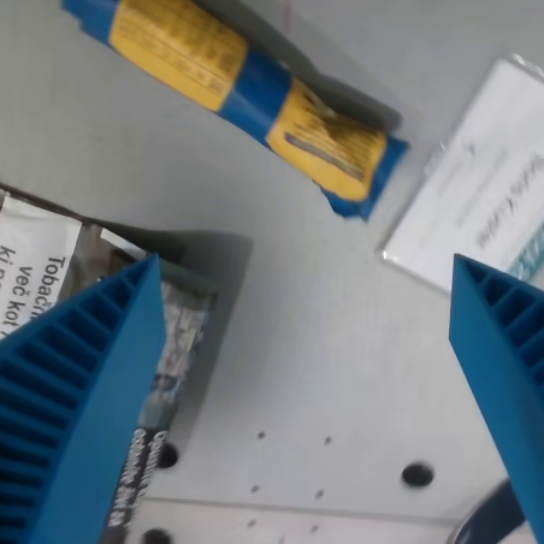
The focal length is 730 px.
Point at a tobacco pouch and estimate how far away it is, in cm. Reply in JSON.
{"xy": [24, 278], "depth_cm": 35.0}
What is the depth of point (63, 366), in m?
0.113
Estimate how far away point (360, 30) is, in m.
0.309
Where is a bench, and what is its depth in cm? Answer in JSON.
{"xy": [318, 376], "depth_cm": 37.8}
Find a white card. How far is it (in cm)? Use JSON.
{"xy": [510, 181], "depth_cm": 33.5}
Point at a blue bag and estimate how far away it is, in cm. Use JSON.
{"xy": [236, 90], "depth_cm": 28.5}
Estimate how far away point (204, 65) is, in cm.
28.1
